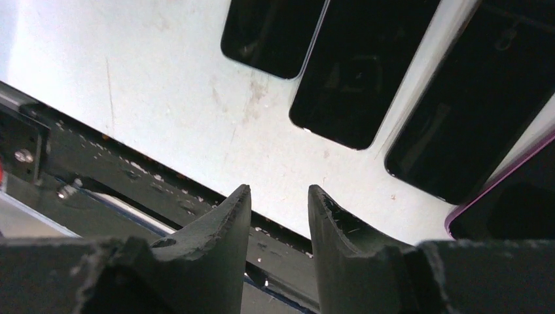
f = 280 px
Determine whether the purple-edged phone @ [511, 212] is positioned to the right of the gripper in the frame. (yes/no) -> Yes
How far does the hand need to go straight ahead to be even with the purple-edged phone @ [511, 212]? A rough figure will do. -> 2cm
